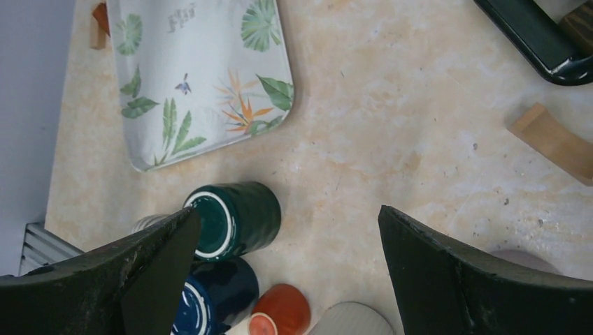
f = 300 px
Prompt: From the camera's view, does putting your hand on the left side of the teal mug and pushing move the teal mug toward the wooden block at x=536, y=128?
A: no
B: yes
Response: B

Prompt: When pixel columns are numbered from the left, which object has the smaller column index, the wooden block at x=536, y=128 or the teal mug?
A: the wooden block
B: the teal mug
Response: B

